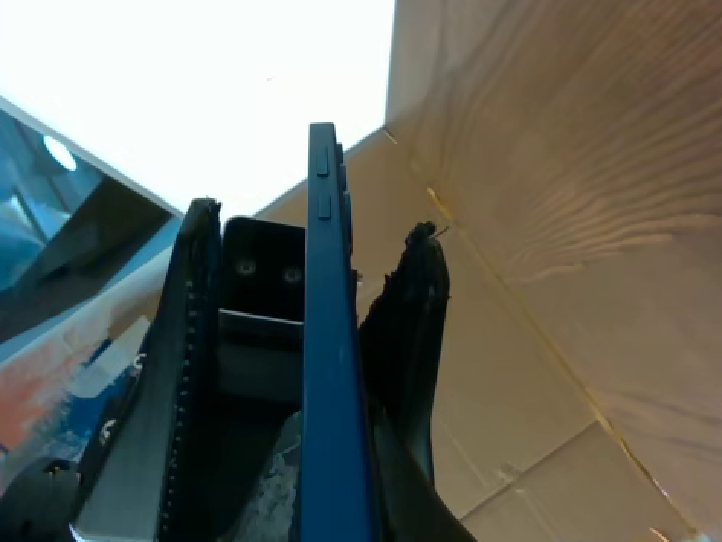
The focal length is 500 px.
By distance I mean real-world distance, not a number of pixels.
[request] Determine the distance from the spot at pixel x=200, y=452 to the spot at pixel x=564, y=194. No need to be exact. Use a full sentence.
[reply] In the real scene, the spot at pixel x=200, y=452 and the spot at pixel x=564, y=194 are separated by 46 centimeters, point to point.
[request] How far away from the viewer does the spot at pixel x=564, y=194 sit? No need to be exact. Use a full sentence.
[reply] The photo places the spot at pixel x=564, y=194 at a depth of 50 centimeters.
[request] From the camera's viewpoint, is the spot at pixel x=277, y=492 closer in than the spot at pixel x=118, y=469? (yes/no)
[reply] Yes.
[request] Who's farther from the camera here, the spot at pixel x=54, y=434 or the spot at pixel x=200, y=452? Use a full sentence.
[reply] Between the spot at pixel x=54, y=434 and the spot at pixel x=200, y=452, the more distant from the lens is the spot at pixel x=54, y=434.
